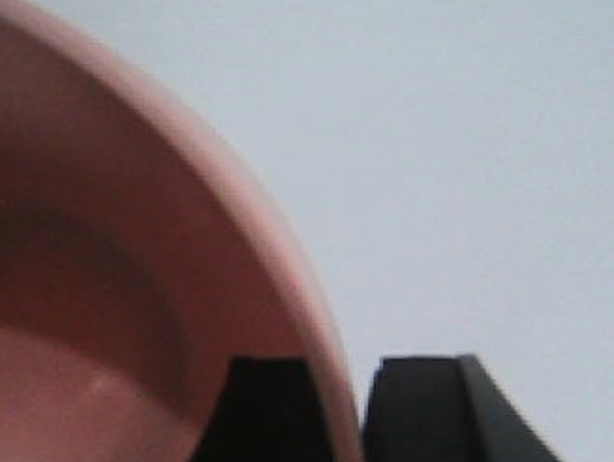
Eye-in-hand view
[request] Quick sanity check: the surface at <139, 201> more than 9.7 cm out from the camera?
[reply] Yep
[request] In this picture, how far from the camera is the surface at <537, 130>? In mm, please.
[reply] The camera is 397 mm from the surface at <537, 130>.
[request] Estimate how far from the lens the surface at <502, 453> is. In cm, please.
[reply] About 8.9 cm.
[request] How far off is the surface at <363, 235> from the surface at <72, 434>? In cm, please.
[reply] The distance is about 20.6 cm.
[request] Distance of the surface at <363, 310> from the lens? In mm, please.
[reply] 362 mm or so.
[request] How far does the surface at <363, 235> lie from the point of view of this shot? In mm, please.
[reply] I'd estimate 364 mm.
